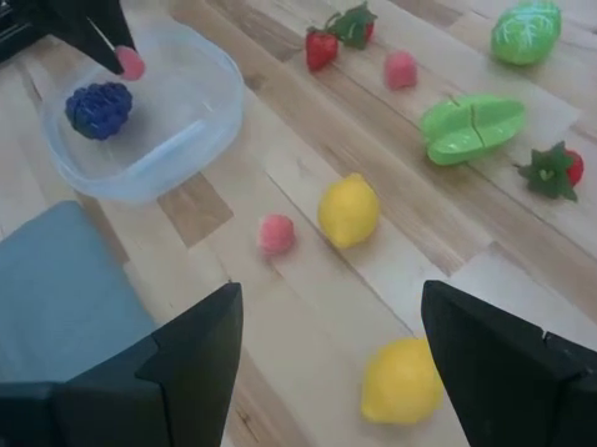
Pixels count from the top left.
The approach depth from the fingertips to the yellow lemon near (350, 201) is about 17 cm.
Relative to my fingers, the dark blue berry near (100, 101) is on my left.
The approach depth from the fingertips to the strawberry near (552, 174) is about 17 cm.
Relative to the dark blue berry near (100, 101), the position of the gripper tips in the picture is lower.
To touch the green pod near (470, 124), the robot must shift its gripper 11 cm to the right, 2 cm up and 20 cm forward.
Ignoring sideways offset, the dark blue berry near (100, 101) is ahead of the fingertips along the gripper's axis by 29 cm.
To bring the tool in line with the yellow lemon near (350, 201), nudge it right.
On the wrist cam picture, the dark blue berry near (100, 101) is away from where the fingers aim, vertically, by 3 cm up.
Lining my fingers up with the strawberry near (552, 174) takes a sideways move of 16 cm to the right.
